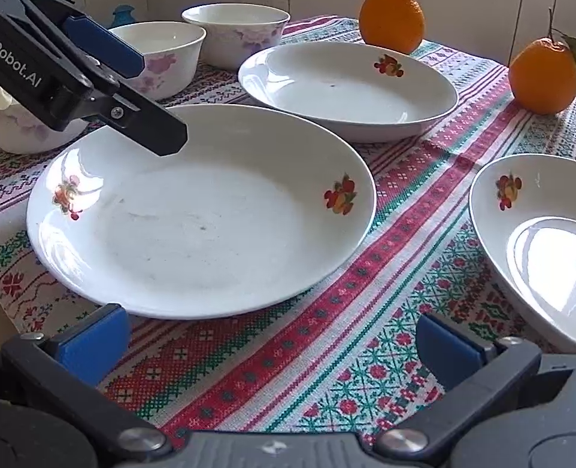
Need depth of pixel 53,66 from the camera.
Answer:
12.2cm
Can you tell how far pixel 194,244 is from the camera?
Answer:
22.8cm
How far is pixel 12,25 away from pixel 79,456?
Answer:
13.1cm
What distance separates pixel 17,238 from the camera?
Answer:
22.5cm
Which one is deeper in the image, pixel 79,456 or pixel 120,56?
Answer:
pixel 120,56
i need the depth for pixel 12,25
Answer:
11.3cm
Tell me the distance from the camera to pixel 246,403.
Answer:
16.6cm
What's the 3D distance pixel 120,56 to pixel 17,238?
Answer:
12.6cm
